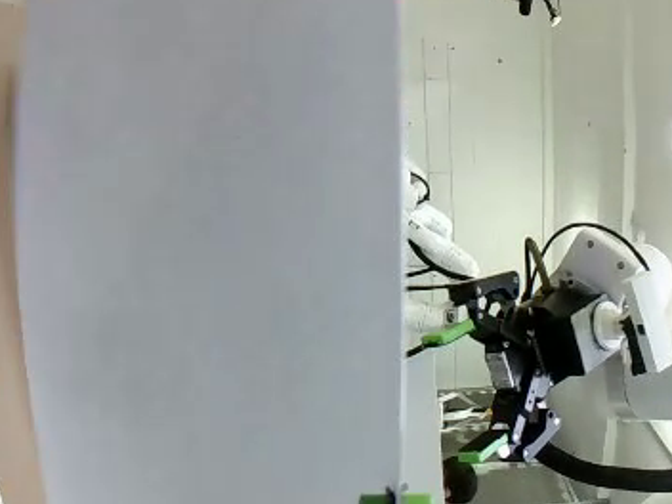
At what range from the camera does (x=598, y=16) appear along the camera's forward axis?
12.897 ft

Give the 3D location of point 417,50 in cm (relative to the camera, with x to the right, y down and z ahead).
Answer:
(61.2, -155.6, 514.6)

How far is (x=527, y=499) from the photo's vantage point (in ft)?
16.279

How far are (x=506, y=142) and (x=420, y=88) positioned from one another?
771mm

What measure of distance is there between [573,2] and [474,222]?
5.974 ft

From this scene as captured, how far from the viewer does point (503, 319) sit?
54.3cm

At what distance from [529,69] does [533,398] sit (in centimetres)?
492.5

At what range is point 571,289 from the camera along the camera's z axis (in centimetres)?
57.4

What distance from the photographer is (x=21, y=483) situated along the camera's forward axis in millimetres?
366

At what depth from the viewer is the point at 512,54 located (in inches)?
198.24

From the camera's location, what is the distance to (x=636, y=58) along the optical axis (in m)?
3.501

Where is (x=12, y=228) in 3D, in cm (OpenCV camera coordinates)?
(-19.5, -1.7, 38.7)

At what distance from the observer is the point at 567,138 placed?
186.04 inches

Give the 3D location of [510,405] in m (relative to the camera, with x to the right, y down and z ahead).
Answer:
(0.140, 0.122, 0.531)

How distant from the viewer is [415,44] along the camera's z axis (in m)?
5.138
